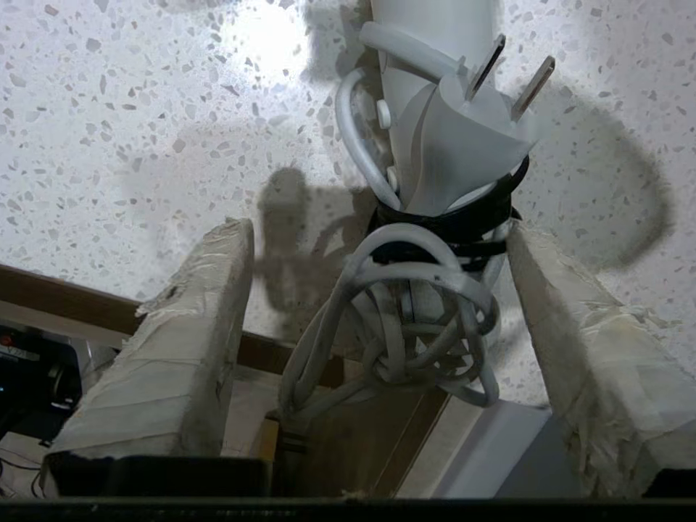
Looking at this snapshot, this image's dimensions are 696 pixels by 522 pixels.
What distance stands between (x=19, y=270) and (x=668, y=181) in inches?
10.36

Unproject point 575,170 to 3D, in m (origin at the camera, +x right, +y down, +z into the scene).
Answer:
(0.087, -0.035, 0.179)

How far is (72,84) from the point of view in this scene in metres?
0.162

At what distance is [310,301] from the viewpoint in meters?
0.198

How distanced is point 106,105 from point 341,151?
85 millimetres

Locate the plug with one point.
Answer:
(458,130)

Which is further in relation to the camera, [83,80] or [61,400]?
[61,400]

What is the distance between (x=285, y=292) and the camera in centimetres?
19.6

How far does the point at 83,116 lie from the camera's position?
0.544 feet

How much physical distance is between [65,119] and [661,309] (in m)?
0.255

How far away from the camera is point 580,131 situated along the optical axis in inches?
6.84

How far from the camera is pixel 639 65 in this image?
0.165 metres

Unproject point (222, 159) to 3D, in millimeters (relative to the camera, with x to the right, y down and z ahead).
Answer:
(-47, -38, 173)

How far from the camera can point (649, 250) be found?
19.5 cm

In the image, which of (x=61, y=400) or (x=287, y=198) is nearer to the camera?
(x=287, y=198)

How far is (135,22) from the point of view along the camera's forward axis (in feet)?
0.509

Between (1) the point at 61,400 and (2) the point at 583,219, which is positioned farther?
(1) the point at 61,400

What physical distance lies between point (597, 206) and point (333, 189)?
0.347ft
